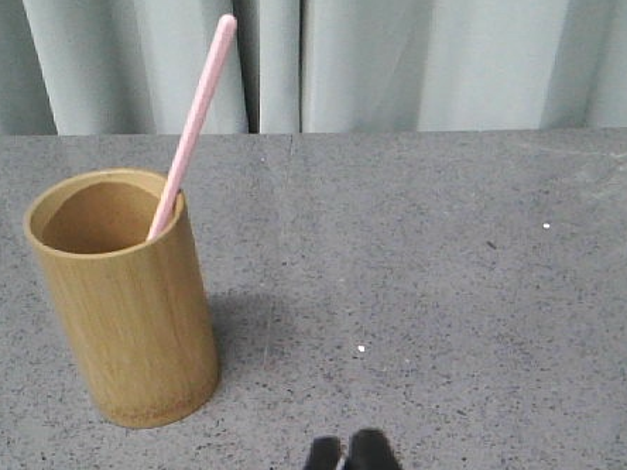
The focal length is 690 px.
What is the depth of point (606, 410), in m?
0.419
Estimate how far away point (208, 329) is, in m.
0.402
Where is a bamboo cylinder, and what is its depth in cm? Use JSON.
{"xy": [127, 295], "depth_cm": 34.2}
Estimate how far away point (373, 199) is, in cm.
59.7
